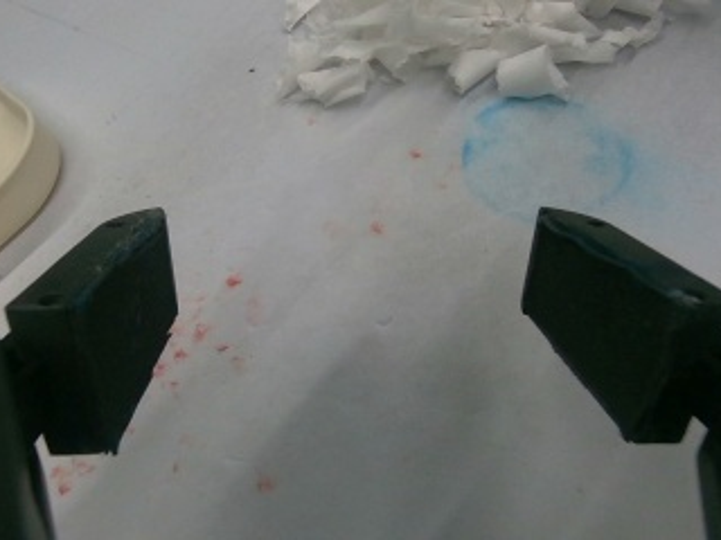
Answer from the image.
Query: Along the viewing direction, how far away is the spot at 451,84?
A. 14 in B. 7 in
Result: B.
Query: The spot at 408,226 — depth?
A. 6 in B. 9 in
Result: A.
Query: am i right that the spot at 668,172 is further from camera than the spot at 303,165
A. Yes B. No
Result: B.
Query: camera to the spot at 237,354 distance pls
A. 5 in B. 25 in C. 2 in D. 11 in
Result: A.
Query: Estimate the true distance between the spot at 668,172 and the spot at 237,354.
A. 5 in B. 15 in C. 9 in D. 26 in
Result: A.
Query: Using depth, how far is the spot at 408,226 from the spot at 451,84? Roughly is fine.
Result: 2 in
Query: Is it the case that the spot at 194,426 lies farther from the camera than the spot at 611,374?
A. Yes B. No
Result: A.
